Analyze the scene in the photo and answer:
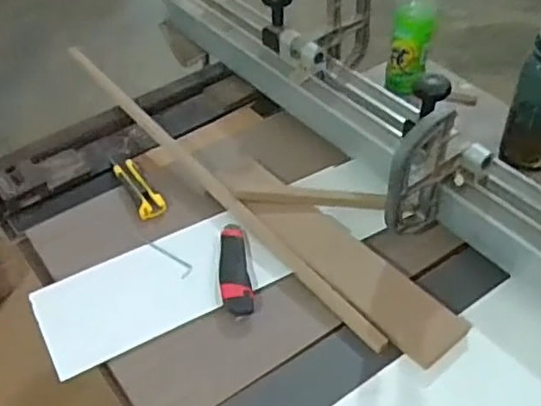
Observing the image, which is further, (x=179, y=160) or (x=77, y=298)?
(x=179, y=160)

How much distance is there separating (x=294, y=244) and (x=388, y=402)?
0.809ft

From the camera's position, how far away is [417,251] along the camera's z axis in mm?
876

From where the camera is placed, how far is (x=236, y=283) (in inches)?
32.44

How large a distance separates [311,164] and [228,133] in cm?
14.6

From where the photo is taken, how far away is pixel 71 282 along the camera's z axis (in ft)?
2.767

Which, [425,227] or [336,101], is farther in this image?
[336,101]

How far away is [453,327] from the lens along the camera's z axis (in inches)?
30.10

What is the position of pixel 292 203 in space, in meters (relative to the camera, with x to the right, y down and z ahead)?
(0.032, 0.001, 0.924)

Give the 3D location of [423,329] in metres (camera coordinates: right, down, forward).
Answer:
(0.178, 0.147, 0.762)

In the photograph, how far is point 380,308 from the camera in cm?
78.7

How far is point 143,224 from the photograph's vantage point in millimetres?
919

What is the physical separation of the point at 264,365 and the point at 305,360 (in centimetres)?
4.8

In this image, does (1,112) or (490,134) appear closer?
(490,134)

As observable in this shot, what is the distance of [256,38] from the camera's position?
105.5cm

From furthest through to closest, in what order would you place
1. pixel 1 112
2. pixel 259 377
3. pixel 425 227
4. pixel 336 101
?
pixel 1 112
pixel 336 101
pixel 425 227
pixel 259 377

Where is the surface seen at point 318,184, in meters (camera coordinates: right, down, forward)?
(0.069, -0.027, 0.940)

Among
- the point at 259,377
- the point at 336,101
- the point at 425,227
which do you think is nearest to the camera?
the point at 259,377

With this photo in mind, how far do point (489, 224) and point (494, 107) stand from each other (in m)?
0.356

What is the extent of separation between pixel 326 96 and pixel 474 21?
2.044 meters

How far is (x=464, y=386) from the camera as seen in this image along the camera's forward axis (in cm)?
71.4

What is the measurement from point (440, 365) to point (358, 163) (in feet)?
1.047

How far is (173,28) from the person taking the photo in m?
1.224
